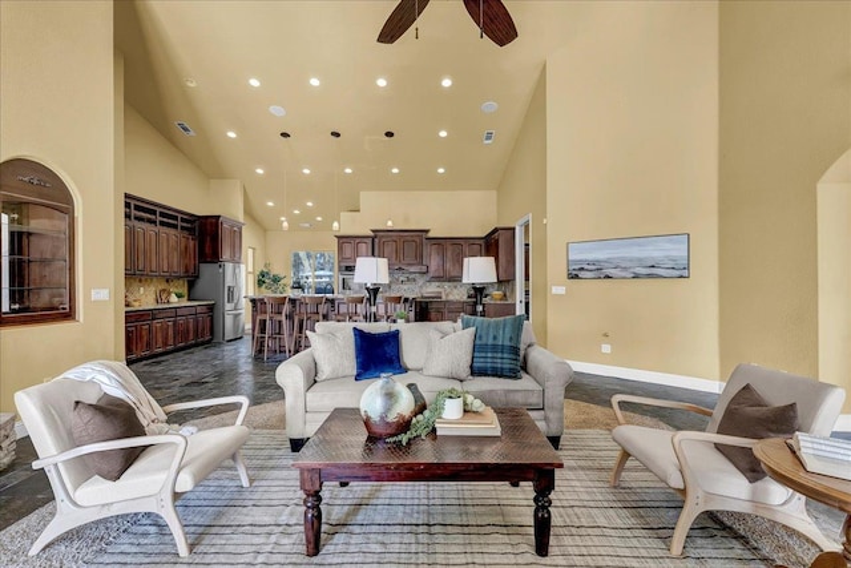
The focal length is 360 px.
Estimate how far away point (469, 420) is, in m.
1.95
